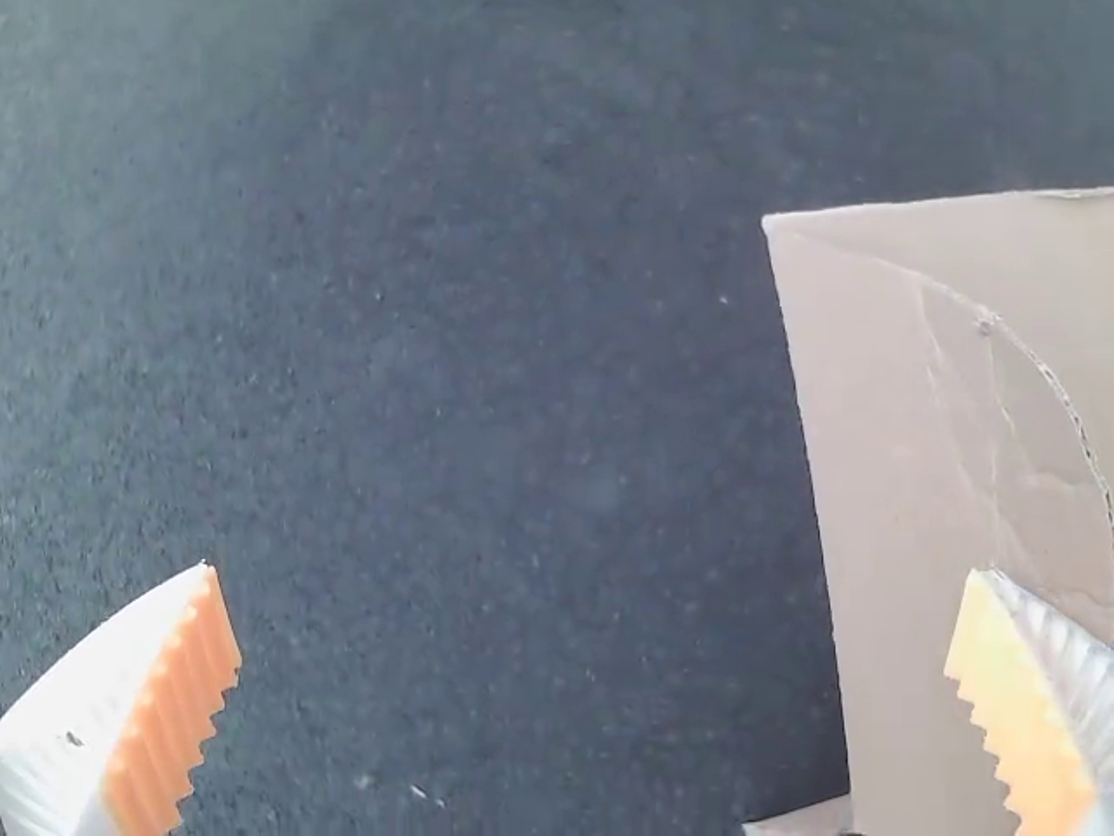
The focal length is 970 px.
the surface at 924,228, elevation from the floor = 124 millimetres
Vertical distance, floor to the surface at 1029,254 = 120 millimetres
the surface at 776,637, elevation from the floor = 0 millimetres
